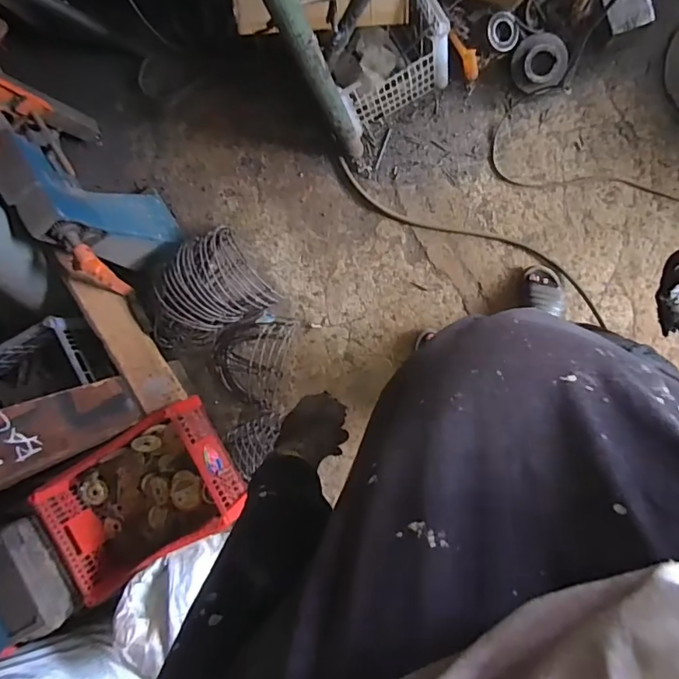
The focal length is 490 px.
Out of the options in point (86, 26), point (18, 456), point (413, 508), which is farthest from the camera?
point (86, 26)

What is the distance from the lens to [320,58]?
827mm

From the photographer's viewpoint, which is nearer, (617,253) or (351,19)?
(351,19)

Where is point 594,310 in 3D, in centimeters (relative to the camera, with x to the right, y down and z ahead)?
(63.4, -7.4, 119.6)

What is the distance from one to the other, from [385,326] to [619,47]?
0.923m

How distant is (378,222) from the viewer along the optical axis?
1.315m

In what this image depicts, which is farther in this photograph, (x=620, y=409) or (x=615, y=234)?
(x=615, y=234)

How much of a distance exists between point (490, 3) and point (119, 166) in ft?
3.654

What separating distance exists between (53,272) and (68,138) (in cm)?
45.1

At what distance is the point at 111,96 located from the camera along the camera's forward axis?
1419 mm

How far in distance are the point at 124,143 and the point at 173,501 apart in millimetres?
1022

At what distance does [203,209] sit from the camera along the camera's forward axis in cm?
142.0

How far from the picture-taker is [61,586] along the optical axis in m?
1.243

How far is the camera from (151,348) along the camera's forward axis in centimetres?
136.2

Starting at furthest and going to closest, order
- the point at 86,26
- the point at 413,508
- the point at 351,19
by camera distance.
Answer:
the point at 86,26
the point at 351,19
the point at 413,508

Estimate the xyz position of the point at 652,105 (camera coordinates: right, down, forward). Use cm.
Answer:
(78.1, -58.5, 115.8)

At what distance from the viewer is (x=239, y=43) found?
1260 mm

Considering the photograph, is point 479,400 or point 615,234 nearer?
point 479,400

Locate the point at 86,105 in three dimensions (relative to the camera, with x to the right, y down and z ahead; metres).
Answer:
(-0.736, -0.687, 1.422)

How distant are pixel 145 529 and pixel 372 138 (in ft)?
3.848

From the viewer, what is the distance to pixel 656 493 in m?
0.222

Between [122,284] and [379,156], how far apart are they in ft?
2.529

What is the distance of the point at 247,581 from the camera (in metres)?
0.422
